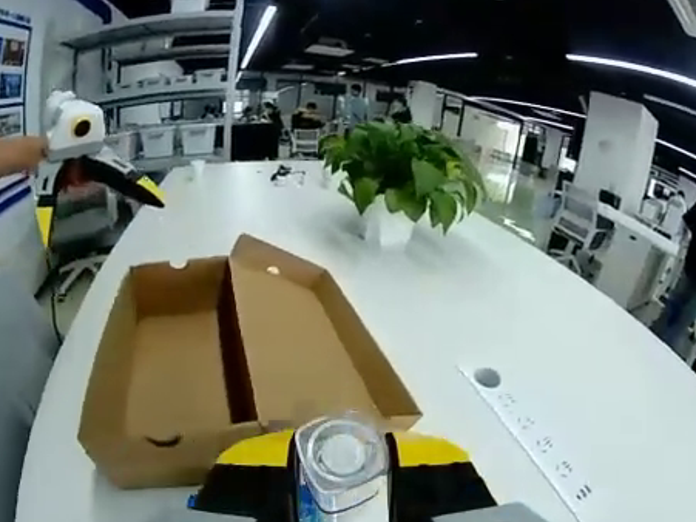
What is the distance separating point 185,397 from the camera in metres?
0.312

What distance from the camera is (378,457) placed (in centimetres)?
9.0

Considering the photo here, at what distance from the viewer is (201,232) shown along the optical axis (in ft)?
2.455

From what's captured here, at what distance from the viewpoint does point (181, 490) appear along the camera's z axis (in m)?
0.212

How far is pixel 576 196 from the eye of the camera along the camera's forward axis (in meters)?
2.550

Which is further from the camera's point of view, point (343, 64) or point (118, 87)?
point (343, 64)

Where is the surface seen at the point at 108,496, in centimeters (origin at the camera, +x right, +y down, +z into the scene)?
(-22.6, 21.3, 17.9)

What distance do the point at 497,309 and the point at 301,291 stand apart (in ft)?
1.186

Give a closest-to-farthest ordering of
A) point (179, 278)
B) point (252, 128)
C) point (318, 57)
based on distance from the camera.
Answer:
1. point (179, 278)
2. point (252, 128)
3. point (318, 57)

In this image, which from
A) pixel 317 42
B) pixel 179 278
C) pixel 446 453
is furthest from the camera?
pixel 317 42

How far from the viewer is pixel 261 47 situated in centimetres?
519.5

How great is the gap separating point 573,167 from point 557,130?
81.6 centimetres

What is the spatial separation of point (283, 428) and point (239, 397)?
4.77 inches

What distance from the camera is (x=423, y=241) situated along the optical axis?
831 mm

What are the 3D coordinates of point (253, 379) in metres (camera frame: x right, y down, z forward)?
(-0.079, 0.097, 0.250)

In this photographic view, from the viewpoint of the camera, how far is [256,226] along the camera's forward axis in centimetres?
81.3

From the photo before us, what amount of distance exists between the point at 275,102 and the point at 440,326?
6402 millimetres

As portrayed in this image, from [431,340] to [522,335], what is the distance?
0.585ft

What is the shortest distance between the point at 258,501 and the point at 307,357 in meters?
0.284

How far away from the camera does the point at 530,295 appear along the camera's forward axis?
0.627m

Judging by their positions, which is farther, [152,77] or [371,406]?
[152,77]

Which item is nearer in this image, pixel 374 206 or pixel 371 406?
pixel 371 406

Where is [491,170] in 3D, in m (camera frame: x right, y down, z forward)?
(2.561, -1.663, 5.296)
